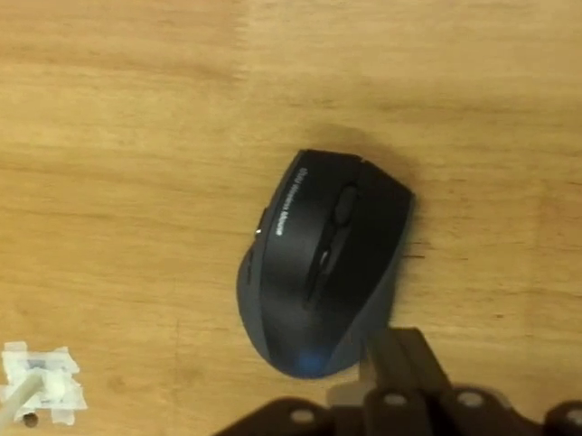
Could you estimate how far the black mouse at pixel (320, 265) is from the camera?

around 0.269 meters

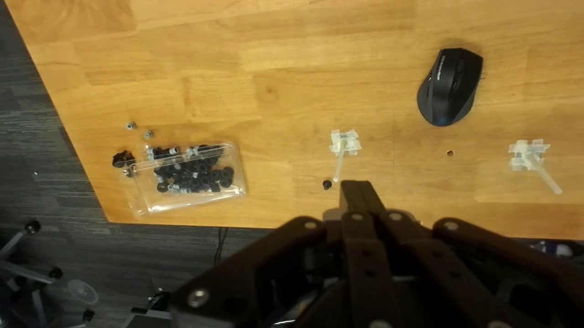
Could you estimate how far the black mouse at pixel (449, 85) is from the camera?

around 0.418 meters

